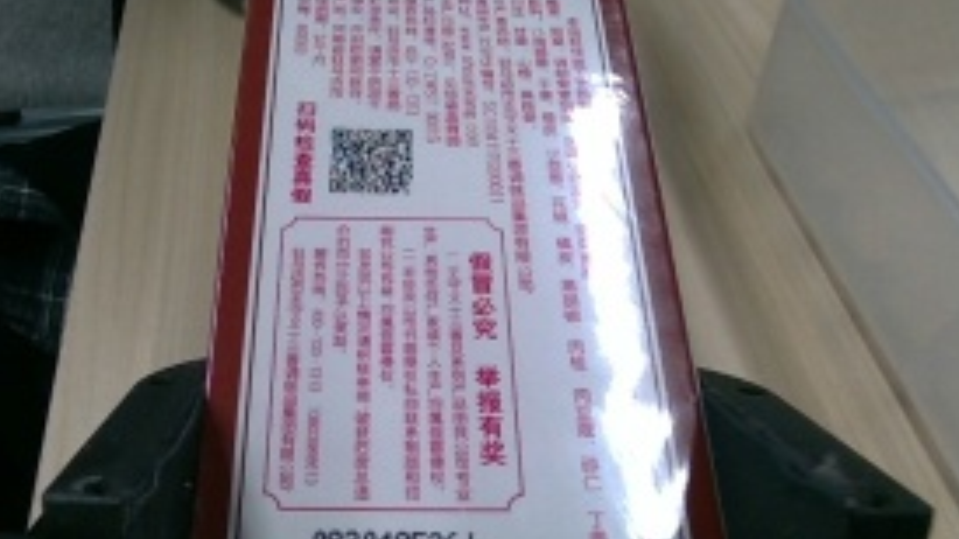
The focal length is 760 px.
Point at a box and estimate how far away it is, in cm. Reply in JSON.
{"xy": [460, 526], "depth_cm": 7.2}
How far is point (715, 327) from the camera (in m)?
0.20
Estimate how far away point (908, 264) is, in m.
0.17
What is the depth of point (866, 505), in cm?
6.1
